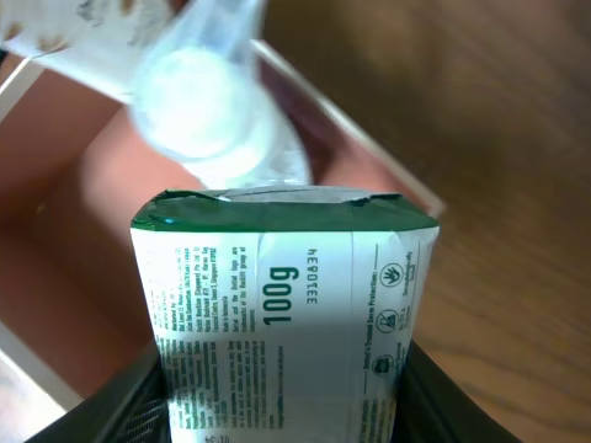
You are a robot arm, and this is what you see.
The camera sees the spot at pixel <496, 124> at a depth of 265 millimeters.
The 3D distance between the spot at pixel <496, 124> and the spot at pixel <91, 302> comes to 299 millimeters.
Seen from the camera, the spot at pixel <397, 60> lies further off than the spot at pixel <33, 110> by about 68 millimeters.
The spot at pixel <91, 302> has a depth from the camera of 273 millimeters.
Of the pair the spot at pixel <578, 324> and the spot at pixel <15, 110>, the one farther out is the spot at pixel <578, 324>.
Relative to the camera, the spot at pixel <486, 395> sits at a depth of 268 millimeters.
